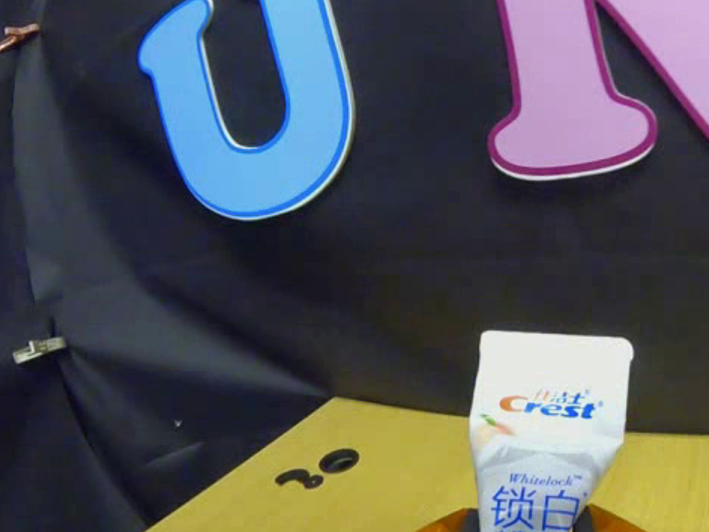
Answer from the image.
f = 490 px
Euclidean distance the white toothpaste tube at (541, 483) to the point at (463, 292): 12.8 inches.
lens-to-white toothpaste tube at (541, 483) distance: 4.1 inches.
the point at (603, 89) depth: 10.5 inches.
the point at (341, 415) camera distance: 26.5 inches.
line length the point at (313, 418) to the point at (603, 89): 23.8 inches.
